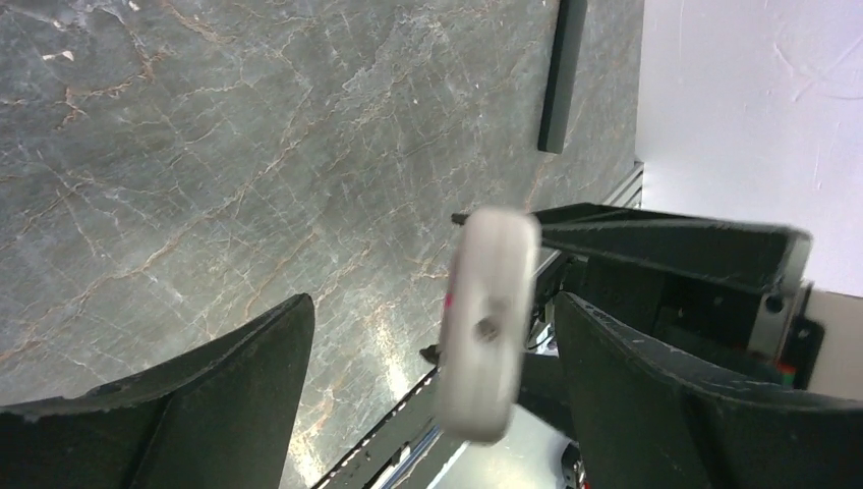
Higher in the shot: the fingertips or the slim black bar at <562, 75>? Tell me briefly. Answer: In the shot, the slim black bar at <562, 75> appears higher than the fingertips.
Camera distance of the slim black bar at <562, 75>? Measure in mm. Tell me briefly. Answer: The camera is 430 mm from the slim black bar at <562, 75>.
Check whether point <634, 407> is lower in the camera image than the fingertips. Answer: Yes.
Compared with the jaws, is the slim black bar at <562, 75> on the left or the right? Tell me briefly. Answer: The answer is right.
